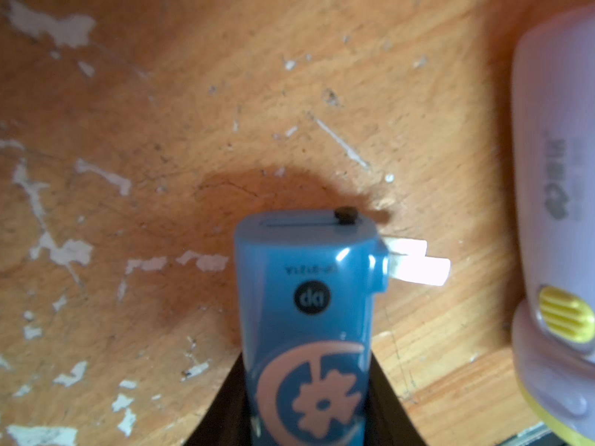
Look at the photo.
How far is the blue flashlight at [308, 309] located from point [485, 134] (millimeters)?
About 74 millimeters apart.
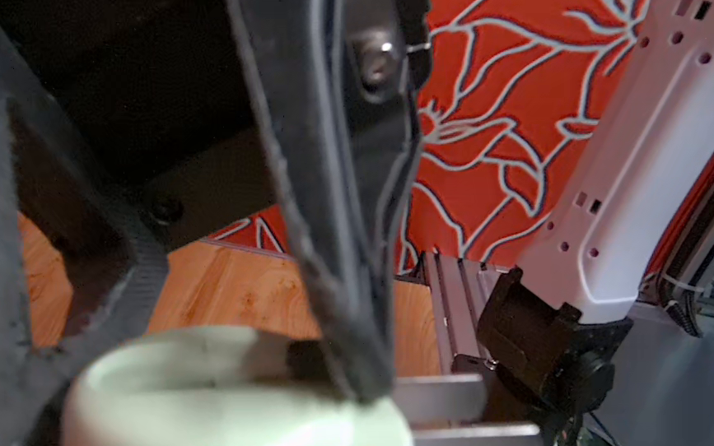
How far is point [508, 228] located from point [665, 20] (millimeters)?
About 432 millimeters apart.
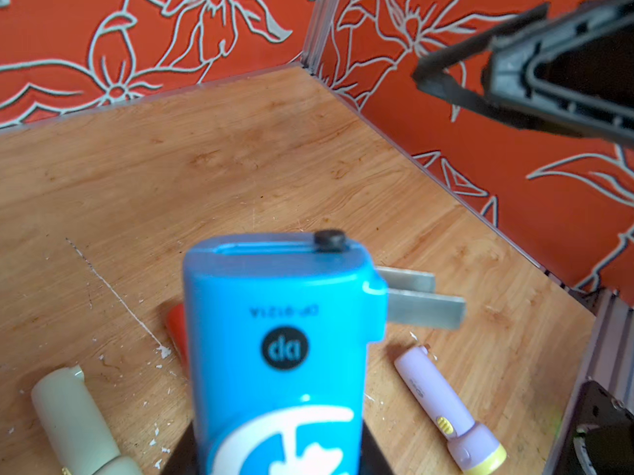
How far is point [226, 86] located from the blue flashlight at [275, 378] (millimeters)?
About 660 millimeters apart.
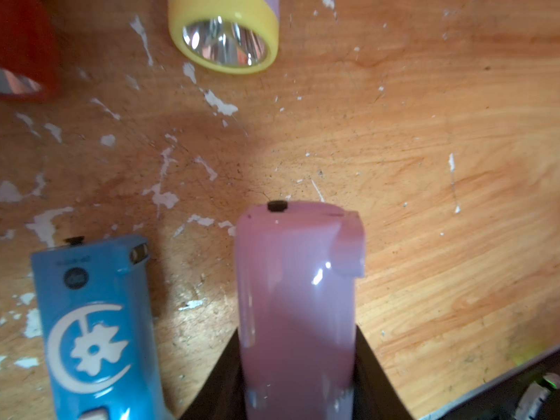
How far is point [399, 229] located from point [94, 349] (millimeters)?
About 172 millimeters apart.
